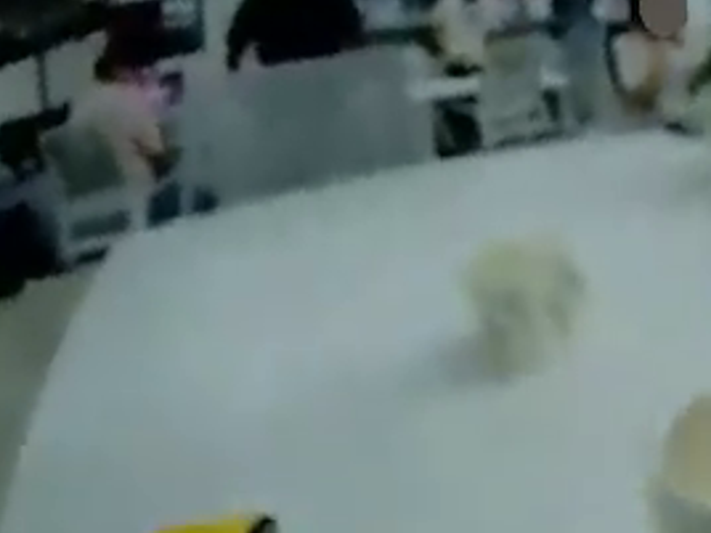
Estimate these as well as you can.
I'd like to know how much farther the point at (526, 11) is than the point at (115, 258) from where the camera is. Measure in centimetres.
Answer: 406.0cm
Measure the point at (566, 274) to the point at (210, 247), straight line. Measure in centimetres.
Answer: 62.2cm
What's the camera depth reading for the point at (210, 247), in centimetres?
Answer: 89.8cm
What's the z-distance of the point at (566, 274) from the camera, in centimetres?
Answer: 42.9cm
How much distance separates the camera from the point at (263, 399), in centimetres?
Answer: 46.3cm
Depth to the point at (439, 19), please. Measure in centimetres.
Answer: 492.4cm
What is the depth value of the point at (436, 367), in centimetres?
Answer: 45.2cm
